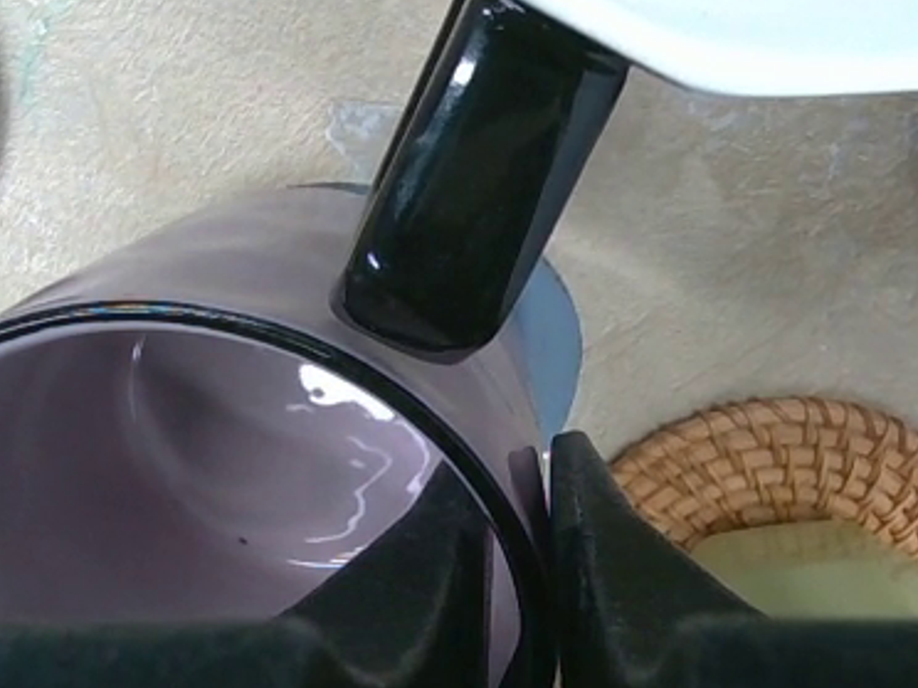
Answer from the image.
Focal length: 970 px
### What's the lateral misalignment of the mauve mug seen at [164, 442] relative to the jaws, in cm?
Best guess: 6.4 centimeters left.

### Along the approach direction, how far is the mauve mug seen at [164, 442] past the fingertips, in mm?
About 13 millimeters.

